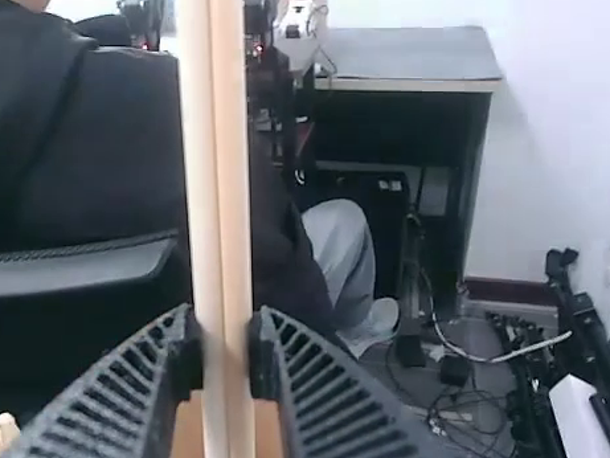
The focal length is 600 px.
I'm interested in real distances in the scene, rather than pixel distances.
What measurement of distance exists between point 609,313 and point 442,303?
443 mm

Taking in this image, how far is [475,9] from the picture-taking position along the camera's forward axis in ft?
4.895

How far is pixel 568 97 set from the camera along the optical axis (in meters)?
1.511

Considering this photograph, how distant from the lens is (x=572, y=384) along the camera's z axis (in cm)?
128.9

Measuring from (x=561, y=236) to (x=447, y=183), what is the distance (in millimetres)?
351

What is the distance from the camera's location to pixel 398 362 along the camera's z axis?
1.577 m

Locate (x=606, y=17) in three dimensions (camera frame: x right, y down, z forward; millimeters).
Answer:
(682, -479, 1407)

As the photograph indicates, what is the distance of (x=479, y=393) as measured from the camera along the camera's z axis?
1.491 meters

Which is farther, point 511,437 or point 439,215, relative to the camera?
point 439,215

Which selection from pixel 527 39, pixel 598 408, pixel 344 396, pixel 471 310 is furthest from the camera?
pixel 471 310

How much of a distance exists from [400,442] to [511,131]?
1.610m

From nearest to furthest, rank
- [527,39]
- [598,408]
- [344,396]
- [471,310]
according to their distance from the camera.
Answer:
1. [344,396]
2. [598,408]
3. [527,39]
4. [471,310]

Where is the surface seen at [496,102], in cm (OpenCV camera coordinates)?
(48.7, -32.2, 156.4)

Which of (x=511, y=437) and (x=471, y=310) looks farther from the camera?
(x=471, y=310)

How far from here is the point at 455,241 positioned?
5.538 ft

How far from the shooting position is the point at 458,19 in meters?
1.510

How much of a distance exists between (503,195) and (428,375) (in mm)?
528

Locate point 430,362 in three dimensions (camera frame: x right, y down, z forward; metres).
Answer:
(0.323, 0.343, 1.577)

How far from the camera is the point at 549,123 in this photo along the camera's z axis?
1.551 metres

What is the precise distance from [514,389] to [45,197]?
1.341 m

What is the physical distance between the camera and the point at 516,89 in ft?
5.046

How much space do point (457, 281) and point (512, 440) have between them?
1.610 ft
